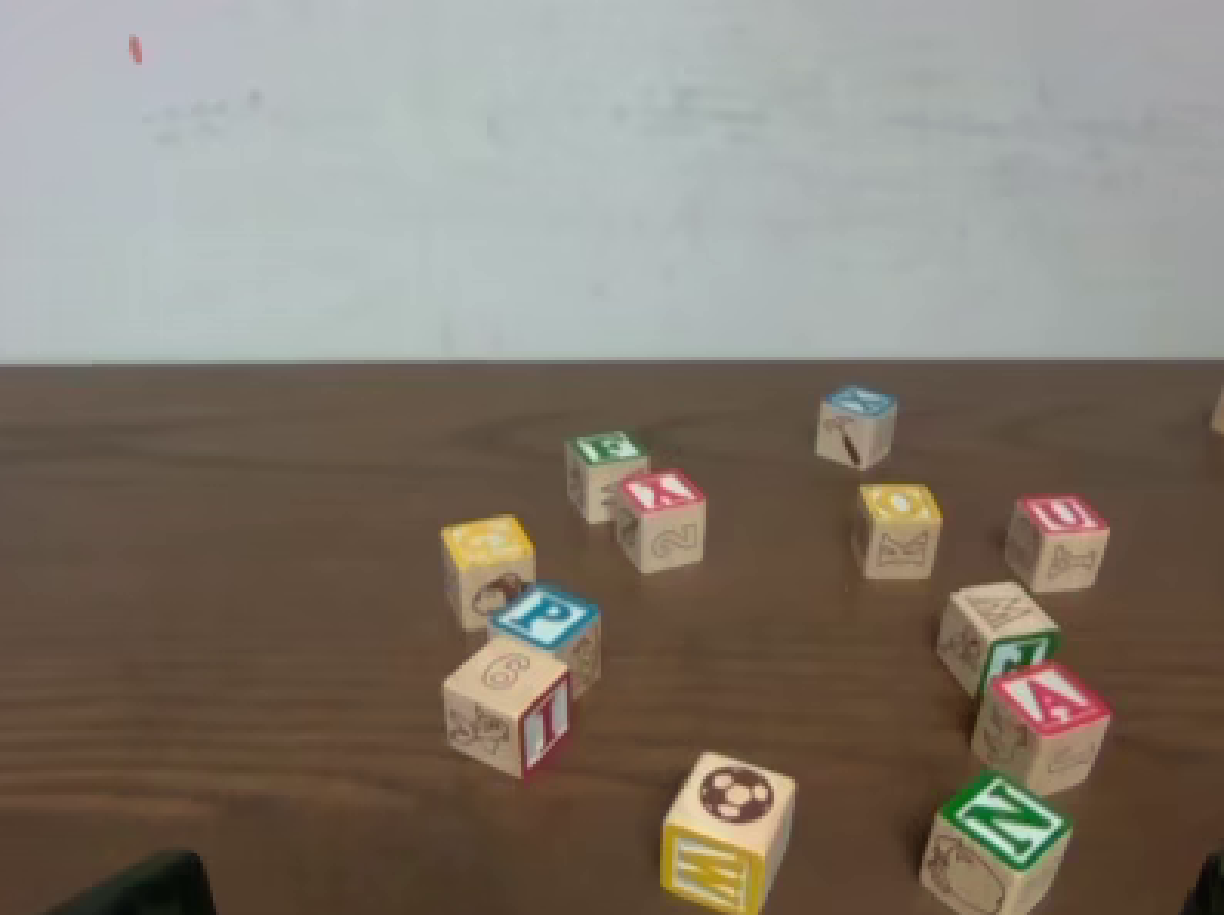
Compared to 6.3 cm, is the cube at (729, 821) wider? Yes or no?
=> No.
